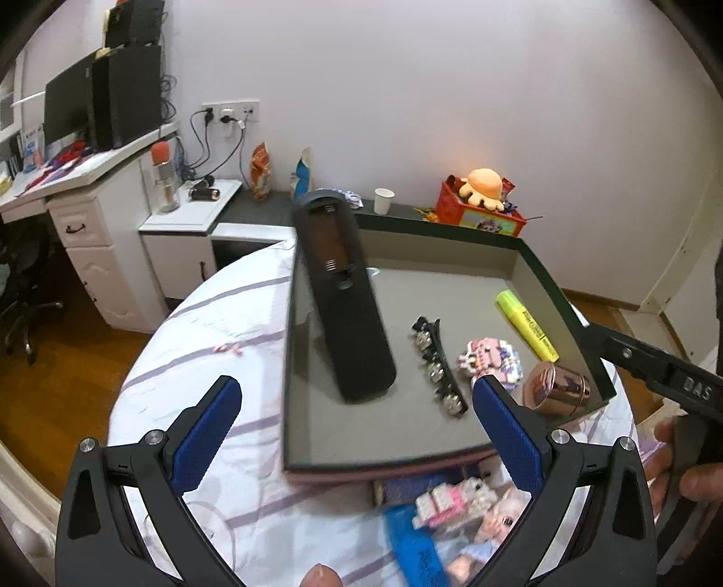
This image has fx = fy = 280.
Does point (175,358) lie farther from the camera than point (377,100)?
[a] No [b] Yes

[a]

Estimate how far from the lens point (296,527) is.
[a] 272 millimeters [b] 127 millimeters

[b]

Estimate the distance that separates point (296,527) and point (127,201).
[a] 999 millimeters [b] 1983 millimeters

[a]

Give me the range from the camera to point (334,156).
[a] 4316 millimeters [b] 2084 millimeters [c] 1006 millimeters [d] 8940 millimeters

[c]

